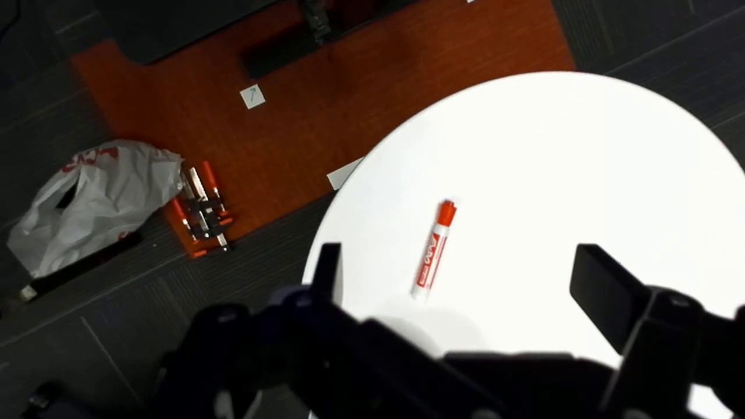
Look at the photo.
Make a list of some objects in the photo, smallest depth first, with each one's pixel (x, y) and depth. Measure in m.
red dry-erase marker: [424, 282]; 0.504 m
white plastic bag: [106, 192]; 0.902 m
white paper marker: [252, 96]; 1.115 m
white paper marker: [337, 178]; 1.177 m

